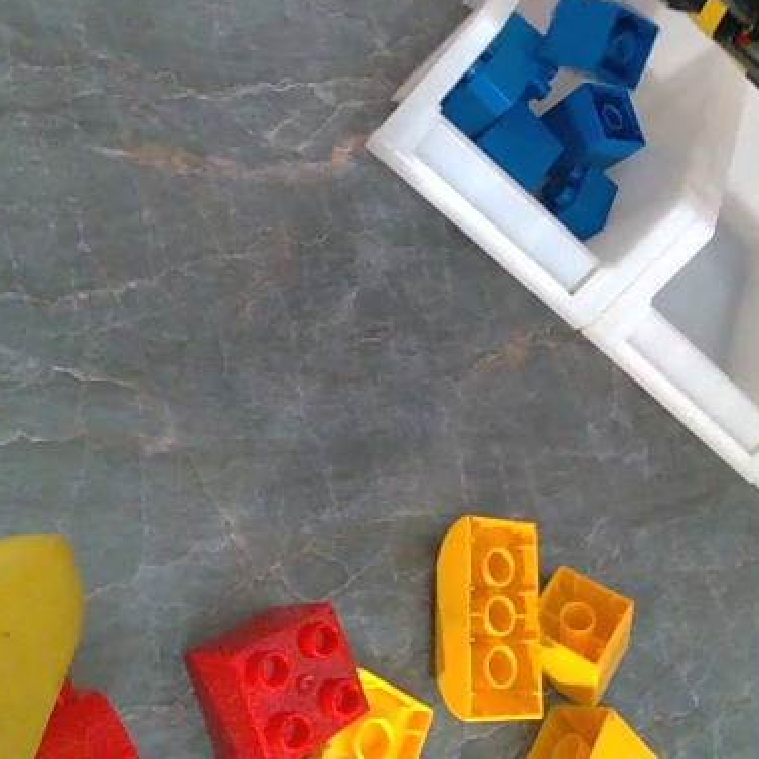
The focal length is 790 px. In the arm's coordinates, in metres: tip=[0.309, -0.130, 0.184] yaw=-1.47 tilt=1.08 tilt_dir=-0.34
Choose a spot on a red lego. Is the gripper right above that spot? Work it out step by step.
Red lego: pixel (274, 683)
Where the gripper would land: (84, 633)
Gap right in the picture ≈ 0.040 m
Gap up in the picture ≈ -0.013 m
Picture right, in the arm's axes = (cos(yaw), sin(yaw)) = (cos(-1.47), sin(-1.47)) = (0.101, -0.995)
Picture up, in the arm's axes = (-sin(yaw), cos(yaw)) = (0.995, 0.101)
Move = gap right × picture right + gap up × picture up = 0.040 × (0.101, -0.995) + (-0.013) × (0.995, 0.101) = (-0.009, -0.041) m
New position = tip + move = (0.309, -0.130) + (-0.009, -0.041) = (0.300, -0.171) m
Distance to move = √((-0.009)² + (-0.041)²) = 0.042 m
Lined up (within 0.02 m)? 0.042 ≥ 0.02, so no
